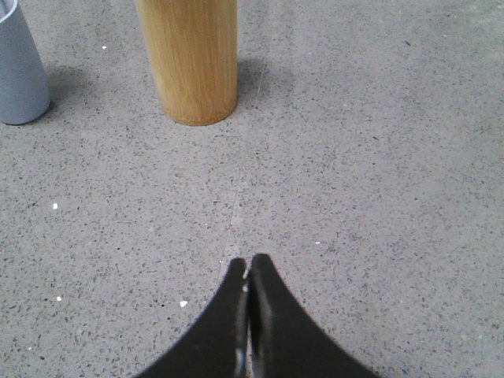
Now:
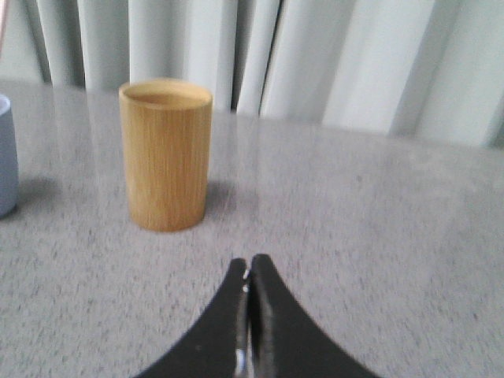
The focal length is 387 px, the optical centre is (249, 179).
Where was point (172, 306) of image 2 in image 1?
[214, 204]
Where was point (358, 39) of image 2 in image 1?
out of view
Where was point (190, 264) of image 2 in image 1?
[226, 160]
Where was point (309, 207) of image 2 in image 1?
[349, 85]
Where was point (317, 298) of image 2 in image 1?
[352, 190]
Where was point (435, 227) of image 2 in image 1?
[487, 100]
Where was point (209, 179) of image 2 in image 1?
[239, 59]
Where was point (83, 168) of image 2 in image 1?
[108, 52]
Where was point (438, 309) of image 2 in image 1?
[474, 197]
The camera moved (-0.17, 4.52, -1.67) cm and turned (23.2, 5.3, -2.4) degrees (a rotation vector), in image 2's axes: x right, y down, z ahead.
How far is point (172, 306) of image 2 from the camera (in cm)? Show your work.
Same point in image 1: (214, 204)
Lens distortion: small
Corrected for the turn = (214, 204) rotated by (-23.2, -5.3, 2.4) degrees = (166, 374)
Disparity in y = 374 - 306 = 68 px
Pixels from centre = 374 - 179 = 195 px
Depth = (focal length × move down - pixels from centre × move ahead) / disparity = (387 × 4.52 - 195 × (-1.67)) / 68 = (1749.24 - (-325.65)) / 68 = 2074.89 / 68 = 30.5 cm
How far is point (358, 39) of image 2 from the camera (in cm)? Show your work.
Same point in image 1: out of view, so can't triangulate
Depth ≈ 65.7 cm
